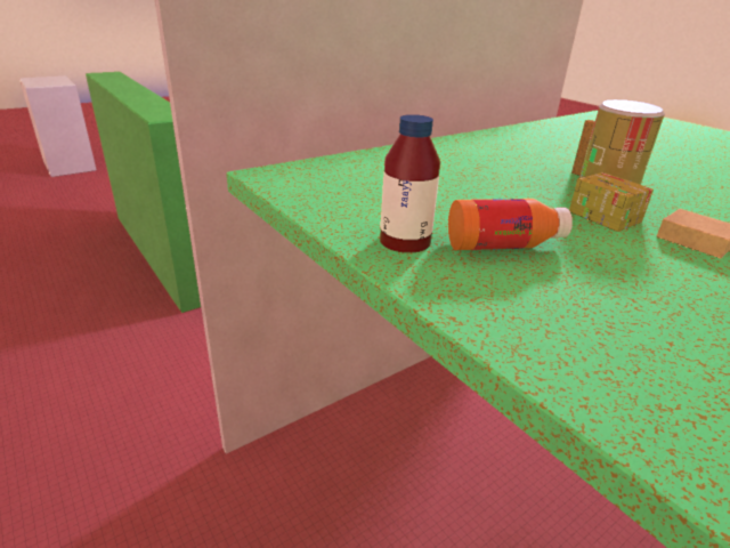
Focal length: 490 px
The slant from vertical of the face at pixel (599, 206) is 0 deg.
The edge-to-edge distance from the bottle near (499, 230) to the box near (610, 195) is 7.9 cm.
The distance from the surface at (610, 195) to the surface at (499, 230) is 16.9 cm.
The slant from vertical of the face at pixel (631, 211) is 0 deg.
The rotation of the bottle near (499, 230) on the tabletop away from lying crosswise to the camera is 8 deg.
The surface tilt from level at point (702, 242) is 90 deg.
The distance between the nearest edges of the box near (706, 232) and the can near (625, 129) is 7.3 cm.
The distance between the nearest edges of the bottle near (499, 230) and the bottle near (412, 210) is 1.9 cm.
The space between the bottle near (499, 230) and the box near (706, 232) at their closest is 12.0 cm.
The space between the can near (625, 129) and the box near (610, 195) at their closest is 2.4 cm.
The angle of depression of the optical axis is 30 deg.
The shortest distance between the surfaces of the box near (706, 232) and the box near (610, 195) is 2.6 cm.
